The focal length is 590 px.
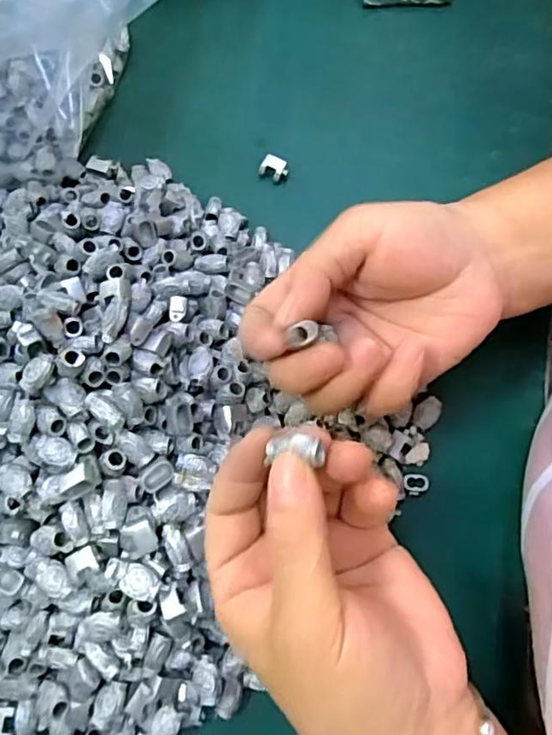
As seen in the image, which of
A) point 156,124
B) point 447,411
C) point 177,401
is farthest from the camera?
point 156,124

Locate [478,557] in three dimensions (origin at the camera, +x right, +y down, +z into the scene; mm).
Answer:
(100, 91, 309)

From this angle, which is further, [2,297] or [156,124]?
[156,124]

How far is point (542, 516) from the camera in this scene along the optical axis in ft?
0.858

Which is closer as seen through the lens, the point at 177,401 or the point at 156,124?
the point at 177,401

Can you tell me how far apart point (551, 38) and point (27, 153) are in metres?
0.355

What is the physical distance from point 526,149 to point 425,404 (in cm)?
18.0

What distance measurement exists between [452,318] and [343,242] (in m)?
0.058

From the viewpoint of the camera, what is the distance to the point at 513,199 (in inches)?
10.19

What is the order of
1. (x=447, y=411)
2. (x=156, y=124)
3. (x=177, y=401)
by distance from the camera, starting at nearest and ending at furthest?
(x=177, y=401)
(x=447, y=411)
(x=156, y=124)

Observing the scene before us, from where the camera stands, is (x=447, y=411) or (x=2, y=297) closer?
(x=2, y=297)

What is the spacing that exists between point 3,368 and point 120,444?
70 millimetres

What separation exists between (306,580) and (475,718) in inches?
3.08

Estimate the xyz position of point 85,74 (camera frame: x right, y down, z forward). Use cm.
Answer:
(-12.4, -19.1, 35.6)

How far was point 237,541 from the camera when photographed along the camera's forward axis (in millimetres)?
227

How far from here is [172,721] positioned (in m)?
0.283

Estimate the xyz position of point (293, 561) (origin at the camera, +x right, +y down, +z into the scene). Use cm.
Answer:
(0.5, 6.0, 19.7)

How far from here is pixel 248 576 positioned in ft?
0.735

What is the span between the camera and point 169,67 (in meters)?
0.393

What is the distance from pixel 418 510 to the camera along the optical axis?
12.28 inches

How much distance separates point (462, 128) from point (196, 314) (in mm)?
213

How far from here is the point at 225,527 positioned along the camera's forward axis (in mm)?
228

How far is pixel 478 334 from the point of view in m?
0.255
